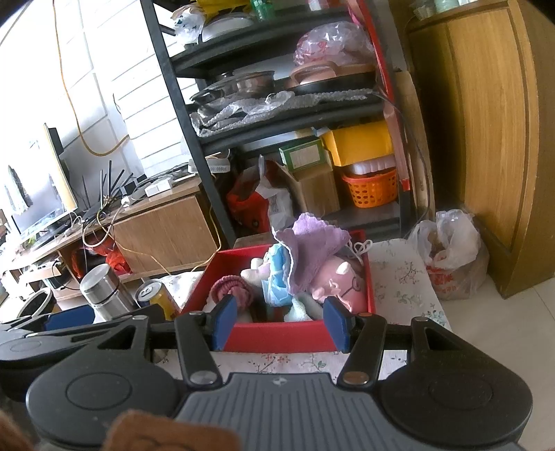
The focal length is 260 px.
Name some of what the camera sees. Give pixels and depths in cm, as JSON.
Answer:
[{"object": "plastic bag", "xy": [451, 256], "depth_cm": 48.2}, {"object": "flowered tablecloth", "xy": [402, 284], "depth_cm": 38.0}, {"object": "blue fabric", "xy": [273, 273], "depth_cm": 33.8}, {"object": "purple knitted cloth", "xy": [312, 253], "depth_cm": 33.1}, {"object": "pink plush toy", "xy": [340, 283], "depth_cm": 31.6}]

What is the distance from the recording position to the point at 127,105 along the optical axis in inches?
33.98

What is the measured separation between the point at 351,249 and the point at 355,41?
1.749ft

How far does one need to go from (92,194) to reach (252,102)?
3.230 feet

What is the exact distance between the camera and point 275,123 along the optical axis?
0.627 metres

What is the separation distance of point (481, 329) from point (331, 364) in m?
0.492

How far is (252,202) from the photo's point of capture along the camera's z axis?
79.2 cm

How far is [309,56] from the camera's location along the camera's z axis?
1.694 feet

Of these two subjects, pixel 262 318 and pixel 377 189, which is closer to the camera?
pixel 262 318

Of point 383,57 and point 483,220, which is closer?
point 383,57

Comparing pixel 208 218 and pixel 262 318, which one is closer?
pixel 262 318

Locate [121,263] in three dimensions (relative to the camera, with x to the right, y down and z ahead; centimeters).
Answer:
(-65.5, 9.1, 92.9)

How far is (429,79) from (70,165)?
5.546 feet

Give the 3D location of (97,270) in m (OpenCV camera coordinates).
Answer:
(-0.272, 0.044, 0.315)

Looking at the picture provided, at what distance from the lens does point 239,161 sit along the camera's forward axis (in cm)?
103.7

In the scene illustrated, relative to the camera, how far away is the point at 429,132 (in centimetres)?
82.4

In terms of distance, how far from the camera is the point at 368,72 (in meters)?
0.539

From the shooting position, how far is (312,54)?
0.509 metres
